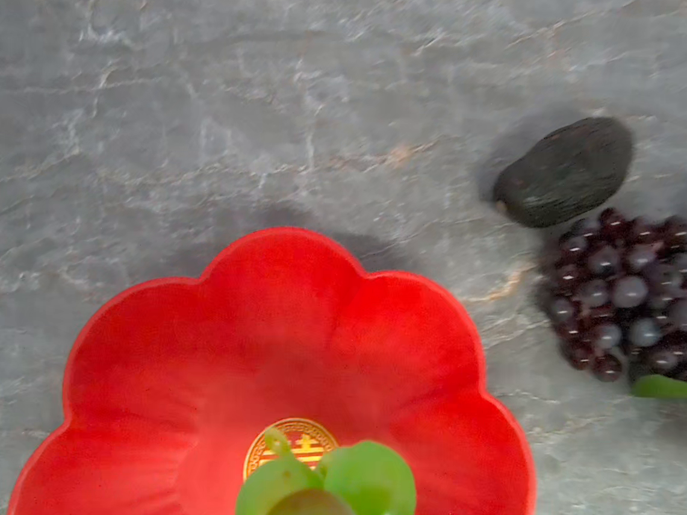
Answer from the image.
Does the avocado appear somewhere other than left of the photo's centre?
[A] yes
[B] no

[A] yes

If the hand sits mid-frame, which side of it, left or right, has more room to spare because of the avocado?
[A] left
[B] right

[A] left

